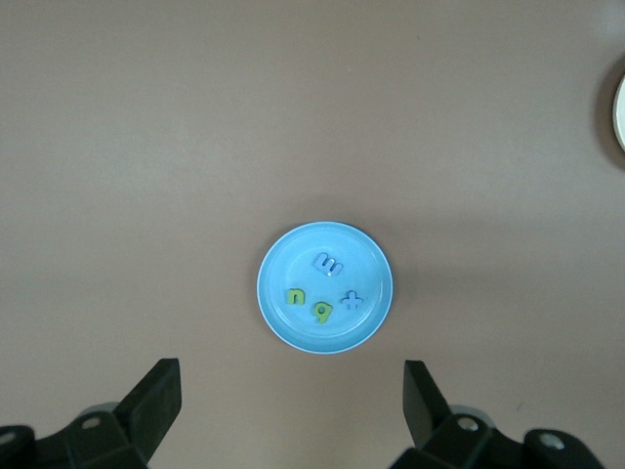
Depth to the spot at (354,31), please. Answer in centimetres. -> approx. 53.9 centimetres
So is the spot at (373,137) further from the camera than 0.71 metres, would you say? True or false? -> false
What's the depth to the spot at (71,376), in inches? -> approx. 23.1 inches
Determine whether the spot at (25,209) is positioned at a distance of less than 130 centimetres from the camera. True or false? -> true
